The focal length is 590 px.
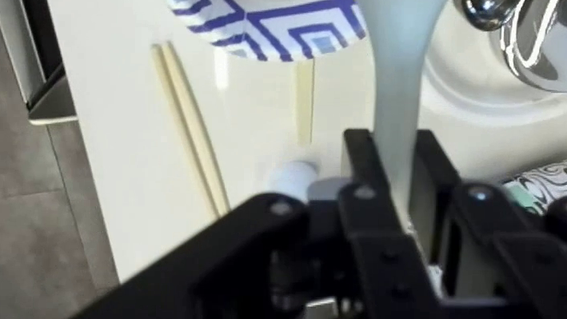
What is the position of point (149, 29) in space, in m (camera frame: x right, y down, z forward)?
(-0.077, -0.075, 0.330)

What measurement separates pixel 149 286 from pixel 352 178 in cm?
6.2

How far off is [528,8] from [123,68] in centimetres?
24.8

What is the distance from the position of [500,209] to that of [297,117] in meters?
0.282

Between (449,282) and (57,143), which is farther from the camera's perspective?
(57,143)

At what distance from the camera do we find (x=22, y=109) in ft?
4.339

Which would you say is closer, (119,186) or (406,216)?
(406,216)

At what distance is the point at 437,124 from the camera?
17.20 inches

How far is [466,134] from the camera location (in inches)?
17.74

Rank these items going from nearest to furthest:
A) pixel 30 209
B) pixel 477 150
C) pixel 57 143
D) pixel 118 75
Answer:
pixel 118 75, pixel 477 150, pixel 57 143, pixel 30 209

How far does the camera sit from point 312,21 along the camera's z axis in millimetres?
322

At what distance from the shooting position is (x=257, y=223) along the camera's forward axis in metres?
0.116

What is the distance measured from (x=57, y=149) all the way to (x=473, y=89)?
1.212 meters

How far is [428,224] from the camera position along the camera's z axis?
144mm

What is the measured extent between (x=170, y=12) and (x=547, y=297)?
0.277 meters

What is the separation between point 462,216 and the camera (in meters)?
0.122

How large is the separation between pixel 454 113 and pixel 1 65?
1107mm

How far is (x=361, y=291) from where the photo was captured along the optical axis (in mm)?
92

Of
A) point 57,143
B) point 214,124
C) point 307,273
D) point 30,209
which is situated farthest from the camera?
point 30,209

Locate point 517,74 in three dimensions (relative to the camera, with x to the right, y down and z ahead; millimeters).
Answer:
(157, -57, 392)

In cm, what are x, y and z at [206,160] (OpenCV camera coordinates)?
(-5.3, 0.0, 40.7)

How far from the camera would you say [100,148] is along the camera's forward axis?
38.2 centimetres
